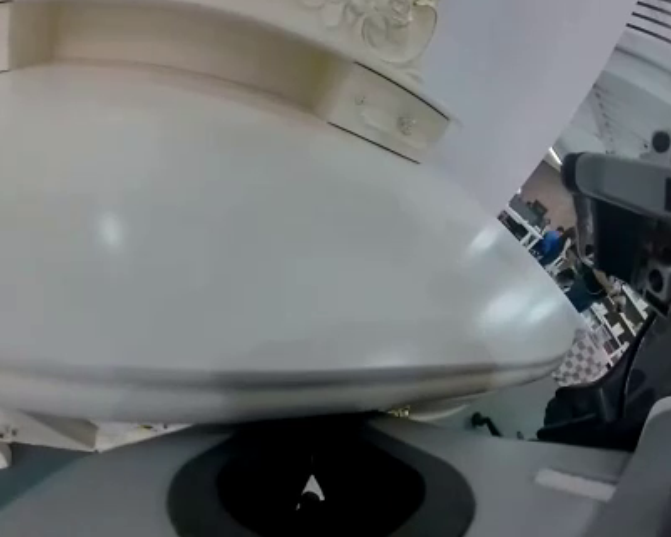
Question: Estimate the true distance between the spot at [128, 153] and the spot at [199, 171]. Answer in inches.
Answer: About 1.9 inches, straight-line.

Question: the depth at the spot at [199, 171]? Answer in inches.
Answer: It's 4.9 inches away.

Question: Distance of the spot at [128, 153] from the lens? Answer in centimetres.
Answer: It's 11.2 centimetres away.

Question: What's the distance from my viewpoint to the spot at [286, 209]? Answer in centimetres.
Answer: Maybe 12.9 centimetres.

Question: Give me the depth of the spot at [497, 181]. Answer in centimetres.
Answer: Estimated at 67.5 centimetres.

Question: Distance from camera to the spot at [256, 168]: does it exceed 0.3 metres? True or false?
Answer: False.

